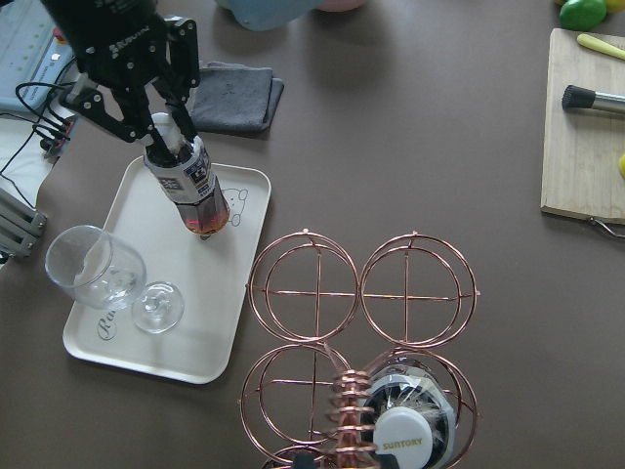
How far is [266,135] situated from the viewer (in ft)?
2.276

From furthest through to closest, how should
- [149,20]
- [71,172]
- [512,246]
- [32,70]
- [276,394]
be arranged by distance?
[32,70]
[71,172]
[512,246]
[276,394]
[149,20]

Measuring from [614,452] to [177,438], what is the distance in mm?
501

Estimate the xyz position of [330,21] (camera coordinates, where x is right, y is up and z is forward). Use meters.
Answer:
(0.030, 0.368, 0.775)

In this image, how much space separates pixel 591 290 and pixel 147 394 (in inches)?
22.51

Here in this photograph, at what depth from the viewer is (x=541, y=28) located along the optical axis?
2.439 ft

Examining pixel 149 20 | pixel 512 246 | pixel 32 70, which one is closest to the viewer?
pixel 149 20

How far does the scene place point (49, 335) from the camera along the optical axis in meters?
0.593

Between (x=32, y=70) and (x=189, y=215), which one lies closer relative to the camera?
(x=189, y=215)

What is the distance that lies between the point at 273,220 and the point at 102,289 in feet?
0.861

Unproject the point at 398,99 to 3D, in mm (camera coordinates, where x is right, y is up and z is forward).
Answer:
(134, 214, 707)

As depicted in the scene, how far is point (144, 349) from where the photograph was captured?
579 millimetres

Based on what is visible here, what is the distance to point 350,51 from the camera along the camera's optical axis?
0.747m

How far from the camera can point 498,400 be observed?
1.755 feet

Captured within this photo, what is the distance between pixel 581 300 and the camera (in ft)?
1.881

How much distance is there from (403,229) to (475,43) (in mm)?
355

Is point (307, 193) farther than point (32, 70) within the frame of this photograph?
No

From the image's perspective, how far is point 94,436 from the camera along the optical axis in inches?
21.39

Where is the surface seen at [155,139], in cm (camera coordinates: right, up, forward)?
(-14.4, 9.0, 41.7)

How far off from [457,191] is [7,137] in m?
0.799

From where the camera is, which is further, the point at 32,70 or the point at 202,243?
the point at 32,70

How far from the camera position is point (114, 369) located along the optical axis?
57.2 centimetres

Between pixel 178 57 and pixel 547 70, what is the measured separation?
22.97 inches
